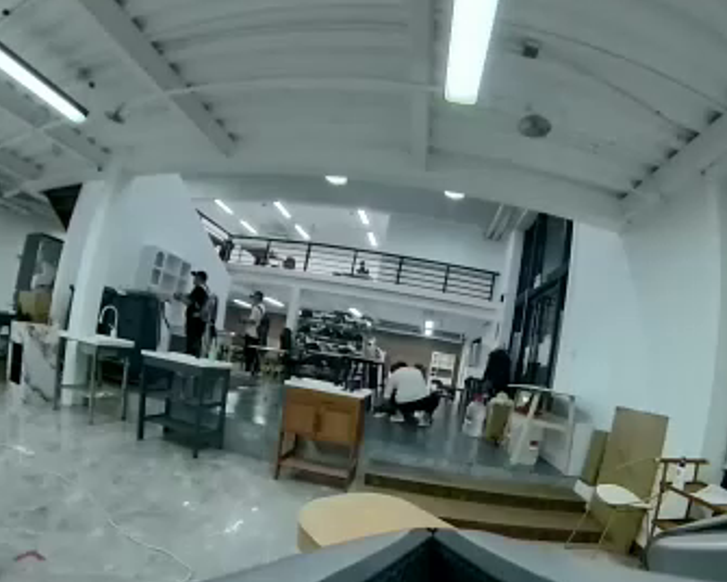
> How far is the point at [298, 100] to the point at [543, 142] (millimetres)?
1908 millimetres
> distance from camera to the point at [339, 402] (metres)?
2.273 metres
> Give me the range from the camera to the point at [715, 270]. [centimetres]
132.4 centimetres
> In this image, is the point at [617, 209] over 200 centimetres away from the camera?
yep
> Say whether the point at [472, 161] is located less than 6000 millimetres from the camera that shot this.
yep
